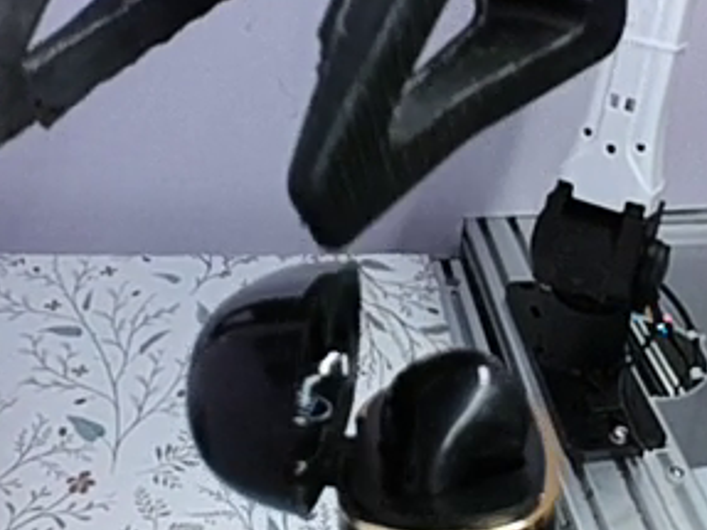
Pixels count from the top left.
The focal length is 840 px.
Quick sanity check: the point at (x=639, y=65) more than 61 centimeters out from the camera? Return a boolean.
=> False
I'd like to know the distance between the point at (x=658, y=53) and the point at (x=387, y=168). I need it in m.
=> Close to 0.410 meters.
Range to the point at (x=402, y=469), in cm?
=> Depth: 7.6 centimeters.
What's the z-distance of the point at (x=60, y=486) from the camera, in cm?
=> Roughly 49.5 centimeters.
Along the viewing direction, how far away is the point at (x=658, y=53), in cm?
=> Looks like 45.5 centimeters.
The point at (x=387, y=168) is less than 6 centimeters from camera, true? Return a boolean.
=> False
